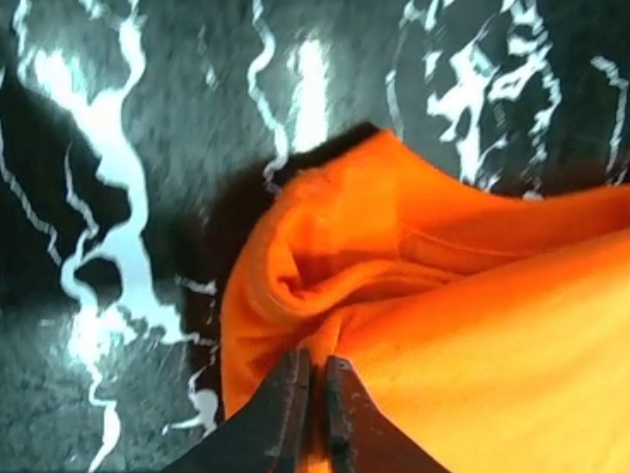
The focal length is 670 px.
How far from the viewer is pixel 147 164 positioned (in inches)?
5.74

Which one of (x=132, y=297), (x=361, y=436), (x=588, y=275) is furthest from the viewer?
(x=588, y=275)

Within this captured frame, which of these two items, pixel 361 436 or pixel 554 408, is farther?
pixel 554 408

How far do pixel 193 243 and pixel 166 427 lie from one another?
0.052 meters

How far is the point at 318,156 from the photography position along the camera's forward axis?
0.168 m

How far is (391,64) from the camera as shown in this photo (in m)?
0.169

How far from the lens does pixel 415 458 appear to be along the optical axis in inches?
3.41

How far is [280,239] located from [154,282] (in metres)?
0.032

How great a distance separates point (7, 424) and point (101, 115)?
73mm

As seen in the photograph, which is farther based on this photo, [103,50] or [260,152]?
[260,152]

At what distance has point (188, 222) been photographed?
156 mm

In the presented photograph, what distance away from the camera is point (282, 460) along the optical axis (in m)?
0.088

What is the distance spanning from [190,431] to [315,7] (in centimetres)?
11.2

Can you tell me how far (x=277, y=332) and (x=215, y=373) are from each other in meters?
0.033

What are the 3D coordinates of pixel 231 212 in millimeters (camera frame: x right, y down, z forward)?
(-20, -5, 160)

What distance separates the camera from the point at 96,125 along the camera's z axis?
0.137m

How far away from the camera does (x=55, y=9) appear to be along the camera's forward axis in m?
0.126

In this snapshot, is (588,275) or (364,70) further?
(588,275)

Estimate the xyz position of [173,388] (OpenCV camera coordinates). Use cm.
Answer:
(-3.7, 3.9, 17.0)

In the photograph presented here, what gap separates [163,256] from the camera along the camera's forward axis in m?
0.155

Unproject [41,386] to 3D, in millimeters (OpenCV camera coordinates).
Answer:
(-63, 34, 151)

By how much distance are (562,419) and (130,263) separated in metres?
0.148

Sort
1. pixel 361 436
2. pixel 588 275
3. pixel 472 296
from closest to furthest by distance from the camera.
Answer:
pixel 361 436 < pixel 472 296 < pixel 588 275
